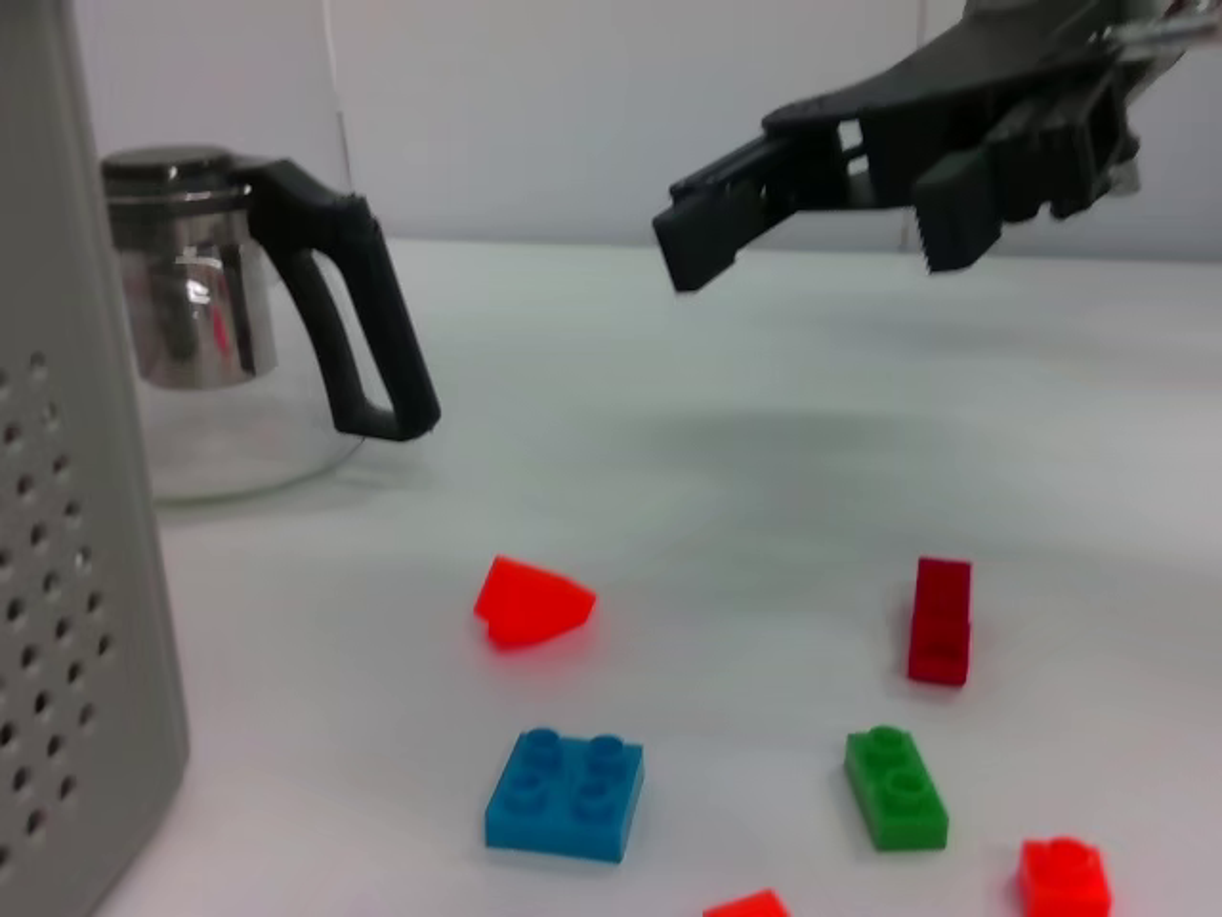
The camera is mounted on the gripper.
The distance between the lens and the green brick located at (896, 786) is 10.6 inches.
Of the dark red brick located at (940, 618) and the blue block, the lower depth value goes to the blue block.
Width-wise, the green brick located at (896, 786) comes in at 0.7 inches.
